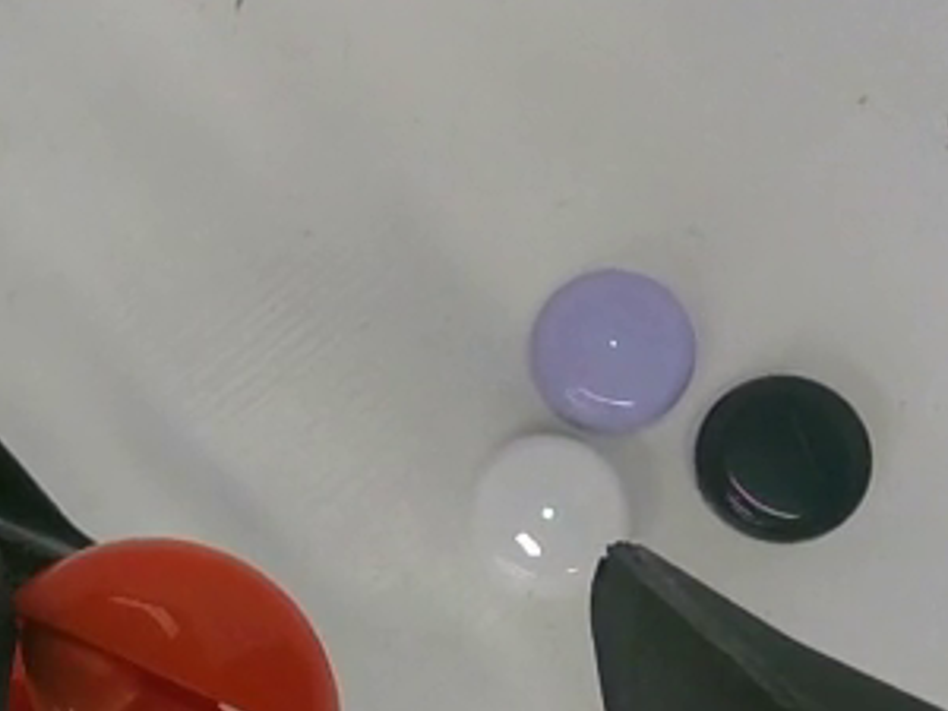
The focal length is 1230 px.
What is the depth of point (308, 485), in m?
0.394
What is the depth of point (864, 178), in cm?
38.0
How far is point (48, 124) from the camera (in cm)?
43.4
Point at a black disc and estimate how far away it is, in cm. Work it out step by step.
Pixel: (788, 459)
Edges: (696, 459), (870, 459)
Apparent span = 870 - 696 = 174 px
True span ~ 4.8 cm
Depth = focal length * true span / apparent span = 1230 * 4.8 / 174 = 33.9 cm
